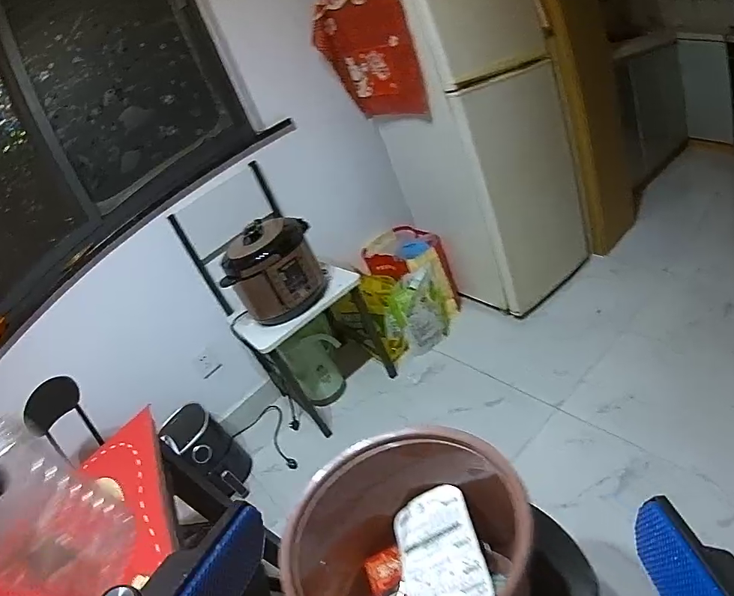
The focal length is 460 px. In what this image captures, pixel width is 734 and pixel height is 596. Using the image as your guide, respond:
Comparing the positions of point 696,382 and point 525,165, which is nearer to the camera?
point 696,382

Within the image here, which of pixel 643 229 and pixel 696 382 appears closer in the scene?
pixel 696 382

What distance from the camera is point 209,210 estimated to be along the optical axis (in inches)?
59.99

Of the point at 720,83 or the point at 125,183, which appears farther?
the point at 720,83

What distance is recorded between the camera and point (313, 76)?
1595 mm

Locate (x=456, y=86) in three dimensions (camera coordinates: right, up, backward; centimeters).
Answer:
(22.9, 61.1, -120.1)

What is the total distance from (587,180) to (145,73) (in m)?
1.694

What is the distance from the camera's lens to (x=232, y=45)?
1.397 m

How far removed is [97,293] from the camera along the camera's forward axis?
1.359 metres

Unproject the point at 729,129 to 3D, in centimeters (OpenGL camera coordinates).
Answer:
(207.7, 114.2, -201.0)

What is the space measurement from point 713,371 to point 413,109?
4.043ft

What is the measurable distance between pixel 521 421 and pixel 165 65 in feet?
5.704

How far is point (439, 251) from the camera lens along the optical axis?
176.9 cm

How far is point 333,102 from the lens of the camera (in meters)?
1.670

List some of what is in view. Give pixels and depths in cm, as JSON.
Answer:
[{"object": "white packet", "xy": [444, 561], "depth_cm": 44.4}, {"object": "brown trash bin", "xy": [406, 553], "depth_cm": 47.4}, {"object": "rice cooker", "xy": [275, 269], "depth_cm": 129.0}, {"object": "fridge", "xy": [494, 119], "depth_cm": 129.4}, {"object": "white tiled floor", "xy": [711, 351], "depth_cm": 113.8}]

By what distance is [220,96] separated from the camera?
1573mm

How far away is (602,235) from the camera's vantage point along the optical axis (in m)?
1.696

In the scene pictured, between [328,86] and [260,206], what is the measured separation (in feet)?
1.715
